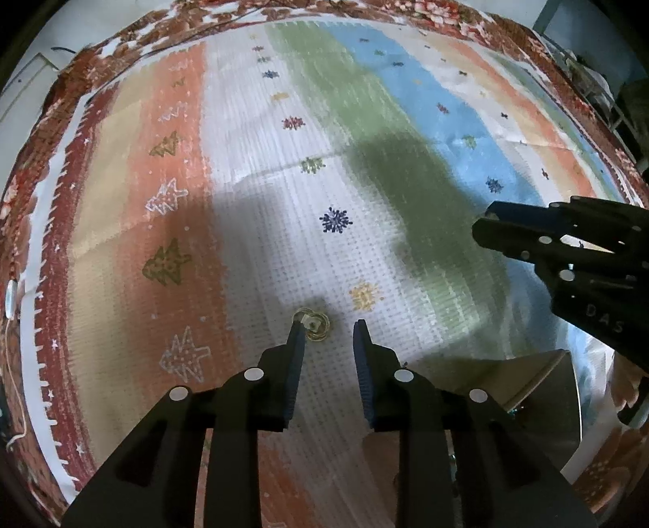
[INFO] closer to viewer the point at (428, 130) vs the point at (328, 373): The point at (328, 373).
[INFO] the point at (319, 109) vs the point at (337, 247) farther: The point at (319, 109).
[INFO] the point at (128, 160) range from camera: 188 mm.
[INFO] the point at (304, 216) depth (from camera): 183 mm.
